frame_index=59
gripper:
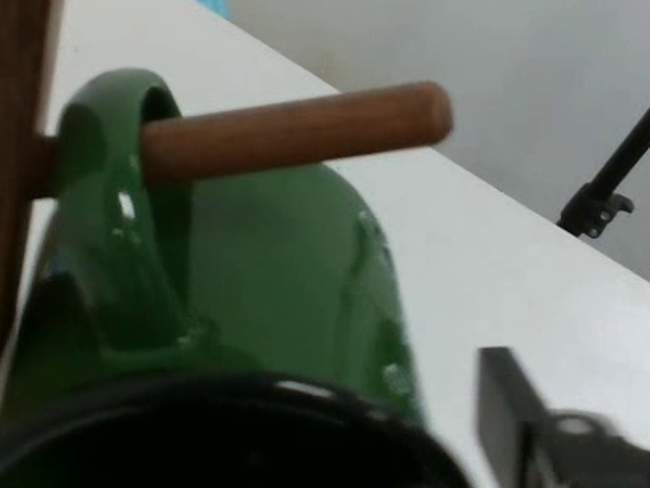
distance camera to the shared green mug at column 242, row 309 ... 6 inches
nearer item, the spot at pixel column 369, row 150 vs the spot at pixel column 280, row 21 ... The spot at pixel column 369, row 150
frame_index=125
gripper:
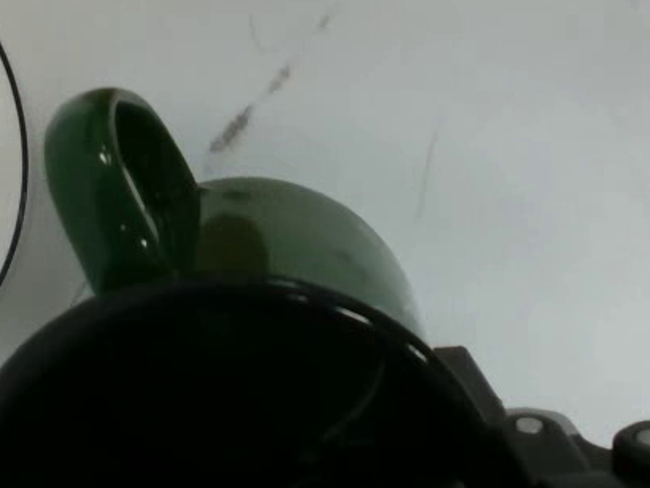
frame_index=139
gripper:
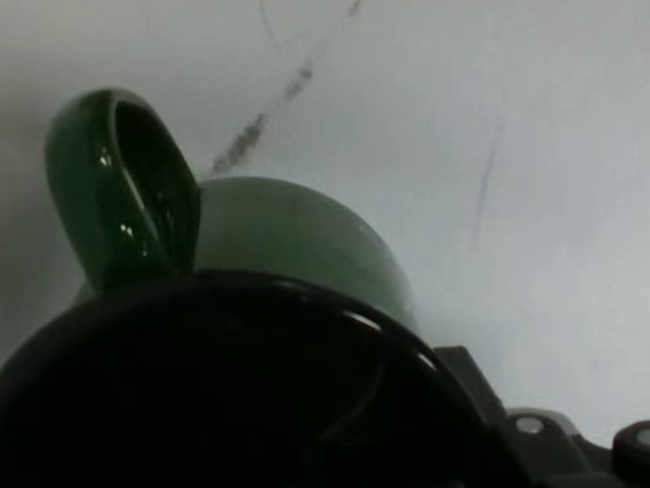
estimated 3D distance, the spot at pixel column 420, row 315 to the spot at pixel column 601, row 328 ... 2 inches
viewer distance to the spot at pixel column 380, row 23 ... 11 inches
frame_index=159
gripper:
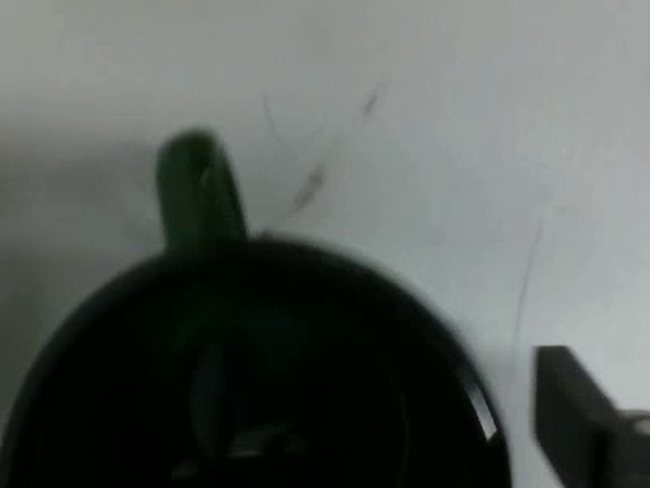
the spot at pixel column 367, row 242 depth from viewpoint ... 9 inches
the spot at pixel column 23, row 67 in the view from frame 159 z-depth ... 9 inches
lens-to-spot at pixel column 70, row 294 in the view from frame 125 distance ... 14 inches
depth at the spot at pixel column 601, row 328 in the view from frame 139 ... 11 inches
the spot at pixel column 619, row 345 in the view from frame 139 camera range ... 11 inches
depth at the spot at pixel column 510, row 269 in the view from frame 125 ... 13 inches
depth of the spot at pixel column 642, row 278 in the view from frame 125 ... 13 inches
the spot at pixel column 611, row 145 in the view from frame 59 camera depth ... 41 inches
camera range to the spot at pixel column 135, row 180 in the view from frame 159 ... 9 inches
